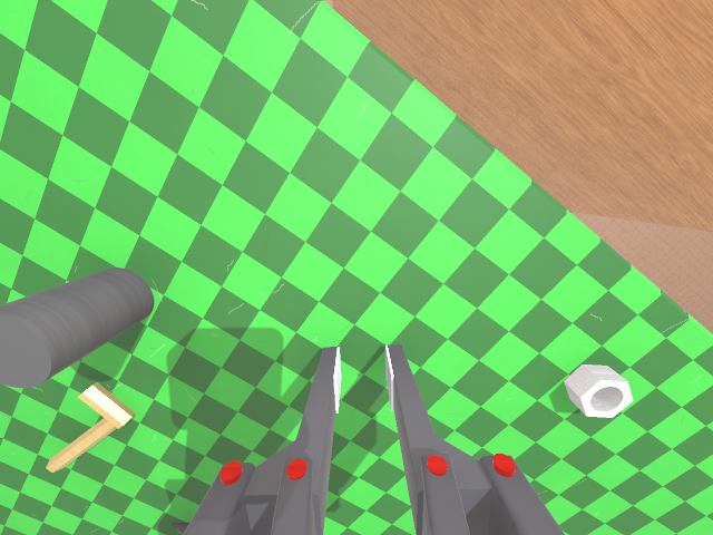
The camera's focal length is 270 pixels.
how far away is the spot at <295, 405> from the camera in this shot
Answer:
Depth: 13.2 centimetres.
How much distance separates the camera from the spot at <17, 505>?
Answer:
Estimated at 16.0 centimetres.
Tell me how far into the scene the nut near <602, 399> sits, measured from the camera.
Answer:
It's 12.1 centimetres away.
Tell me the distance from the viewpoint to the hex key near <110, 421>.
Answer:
Depth: 12.9 centimetres.
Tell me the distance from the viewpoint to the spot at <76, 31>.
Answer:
Somewhere near 8.8 centimetres.
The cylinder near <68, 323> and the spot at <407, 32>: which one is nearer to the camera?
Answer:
The cylinder near <68, 323> is nearer the lens.
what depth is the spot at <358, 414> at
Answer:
About 13.3 centimetres from the camera.
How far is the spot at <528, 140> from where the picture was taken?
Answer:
Looks like 70.2 centimetres.
